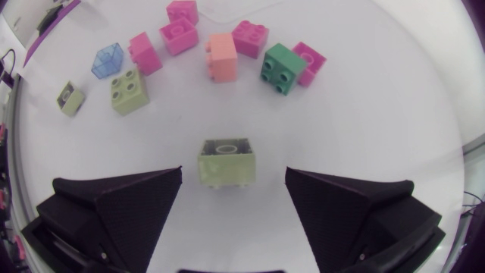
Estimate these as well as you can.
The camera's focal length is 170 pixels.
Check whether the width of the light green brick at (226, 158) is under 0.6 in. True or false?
False.
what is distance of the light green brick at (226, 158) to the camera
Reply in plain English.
Depth: 3.6 in.
